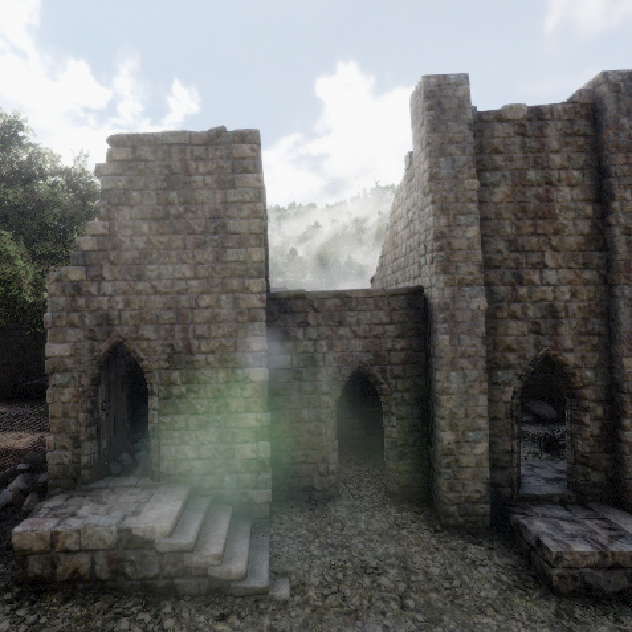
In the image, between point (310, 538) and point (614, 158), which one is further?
point (614, 158)

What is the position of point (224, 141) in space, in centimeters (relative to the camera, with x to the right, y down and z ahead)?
(-260, -493, 1165)

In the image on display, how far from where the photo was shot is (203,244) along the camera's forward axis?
1159 cm

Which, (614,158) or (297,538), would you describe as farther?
(614,158)

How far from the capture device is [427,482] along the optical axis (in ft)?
43.4

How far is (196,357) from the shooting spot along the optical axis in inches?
455

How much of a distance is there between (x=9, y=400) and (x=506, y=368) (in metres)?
25.1

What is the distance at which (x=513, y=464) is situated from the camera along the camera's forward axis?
40.9ft

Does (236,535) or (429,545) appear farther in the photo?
(429,545)

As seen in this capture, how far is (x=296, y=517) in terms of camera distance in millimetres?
12107

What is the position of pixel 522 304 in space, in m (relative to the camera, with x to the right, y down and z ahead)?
(5.85, -0.36, 12.58)

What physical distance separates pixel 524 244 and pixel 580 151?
10.3 ft

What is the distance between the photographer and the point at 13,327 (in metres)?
23.9

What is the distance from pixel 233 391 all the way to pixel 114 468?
4.25 m

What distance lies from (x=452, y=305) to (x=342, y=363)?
3.59 meters

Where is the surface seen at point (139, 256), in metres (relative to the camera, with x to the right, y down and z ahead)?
(-4.93, -1.67, 11.42)

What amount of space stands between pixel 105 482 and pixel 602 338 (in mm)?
14500

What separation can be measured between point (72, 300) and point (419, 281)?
10737mm

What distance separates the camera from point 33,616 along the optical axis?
27.1ft

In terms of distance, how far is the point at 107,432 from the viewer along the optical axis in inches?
469

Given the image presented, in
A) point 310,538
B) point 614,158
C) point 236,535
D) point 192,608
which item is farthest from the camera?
point 614,158

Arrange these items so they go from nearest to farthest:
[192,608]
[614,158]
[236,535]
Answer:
[192,608], [236,535], [614,158]

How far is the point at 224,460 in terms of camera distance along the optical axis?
458 inches
